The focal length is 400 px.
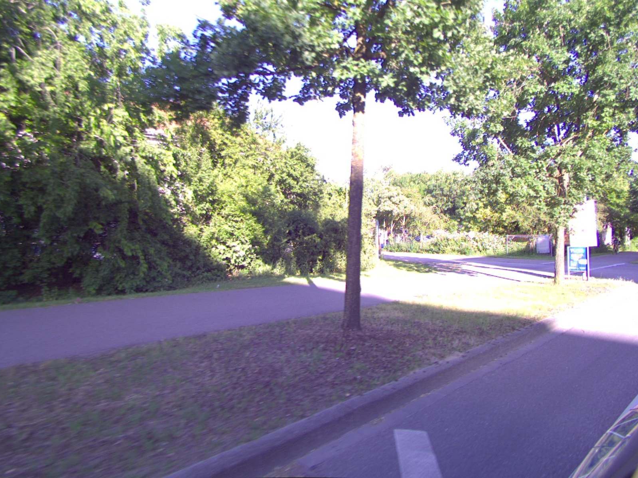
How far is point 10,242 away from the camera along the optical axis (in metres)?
9.39

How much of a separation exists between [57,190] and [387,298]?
298 inches

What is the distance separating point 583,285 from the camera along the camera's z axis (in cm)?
1194

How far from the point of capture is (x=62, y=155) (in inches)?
364

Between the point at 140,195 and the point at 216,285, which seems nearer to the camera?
the point at 140,195

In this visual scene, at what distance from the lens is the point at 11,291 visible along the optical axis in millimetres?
10424

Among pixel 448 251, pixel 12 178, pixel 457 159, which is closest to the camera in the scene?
pixel 12 178

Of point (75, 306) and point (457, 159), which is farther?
point (457, 159)

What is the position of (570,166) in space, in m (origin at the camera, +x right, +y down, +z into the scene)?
(6.33, -1.76, 10.28)

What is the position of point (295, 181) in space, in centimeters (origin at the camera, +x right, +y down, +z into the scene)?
(-102, -238, 1685)

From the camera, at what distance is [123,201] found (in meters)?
11.1

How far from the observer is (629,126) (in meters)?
13.1

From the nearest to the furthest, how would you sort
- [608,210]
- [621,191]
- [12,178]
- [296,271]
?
[12,178] < [296,271] < [608,210] < [621,191]

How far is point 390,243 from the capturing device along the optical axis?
42281 millimetres

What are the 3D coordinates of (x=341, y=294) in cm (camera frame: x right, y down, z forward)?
(53, 124, 924)

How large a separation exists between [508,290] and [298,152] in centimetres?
994

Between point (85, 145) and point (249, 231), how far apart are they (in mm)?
5512

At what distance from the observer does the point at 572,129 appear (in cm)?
1347

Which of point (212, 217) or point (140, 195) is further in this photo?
point (212, 217)

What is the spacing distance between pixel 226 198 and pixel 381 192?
3077cm

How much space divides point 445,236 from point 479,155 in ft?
86.8

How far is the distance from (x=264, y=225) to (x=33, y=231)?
6941mm

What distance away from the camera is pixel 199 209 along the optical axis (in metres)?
13.1
